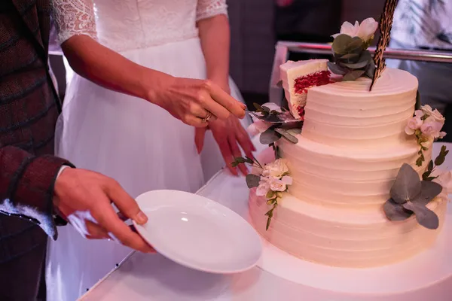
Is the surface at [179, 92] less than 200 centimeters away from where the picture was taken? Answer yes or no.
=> yes
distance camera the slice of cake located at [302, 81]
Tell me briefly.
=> That's 110.0 centimeters.
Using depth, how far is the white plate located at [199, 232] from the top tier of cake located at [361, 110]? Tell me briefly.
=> Straight line: 31.3 centimeters.
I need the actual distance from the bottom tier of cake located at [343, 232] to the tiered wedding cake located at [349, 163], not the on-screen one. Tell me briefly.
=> The distance is about 10.9 centimeters.
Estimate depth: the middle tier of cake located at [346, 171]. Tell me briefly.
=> Roughly 103.4 centimeters.
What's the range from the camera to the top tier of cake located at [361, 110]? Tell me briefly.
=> Looks like 102.7 centimeters.
